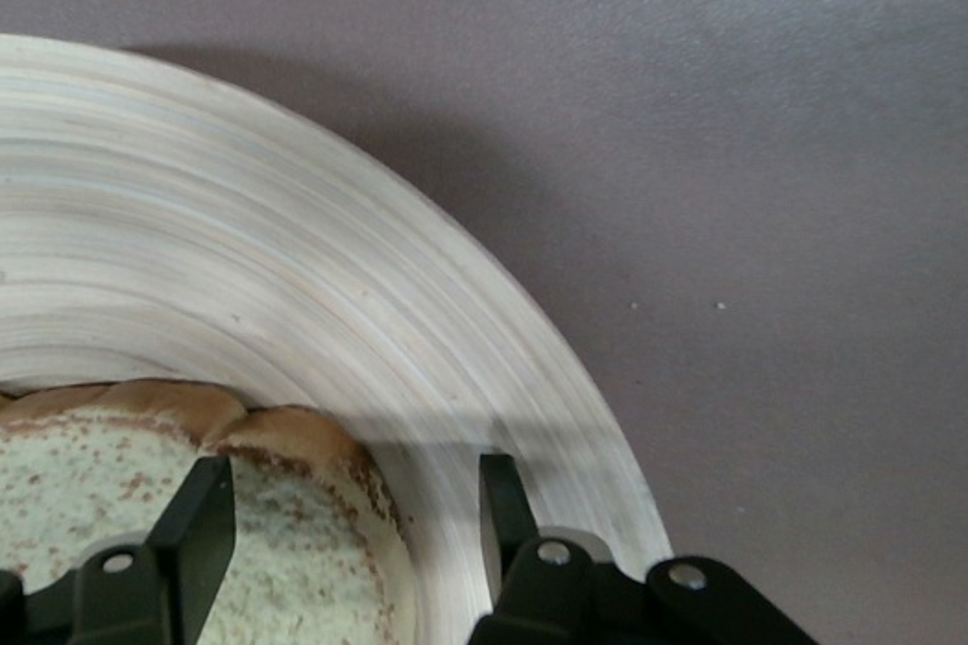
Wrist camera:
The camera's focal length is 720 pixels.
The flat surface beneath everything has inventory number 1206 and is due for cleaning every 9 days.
Figure out the distance from the fingertips to the bread at 85,522.
Roughly 6.2 centimeters
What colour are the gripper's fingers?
The gripper's fingers are black.
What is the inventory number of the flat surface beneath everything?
1206
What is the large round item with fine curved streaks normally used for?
It is normally used for holding or serving food.
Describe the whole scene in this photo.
A piece of bread with a brown crust and a pale, speckled face lies on a large round plate with fine curved streaks. The plate rests on a plain greyish-purple surface. Two dark gripper fingers reach in from the bottom of the view, one of them over the bread.
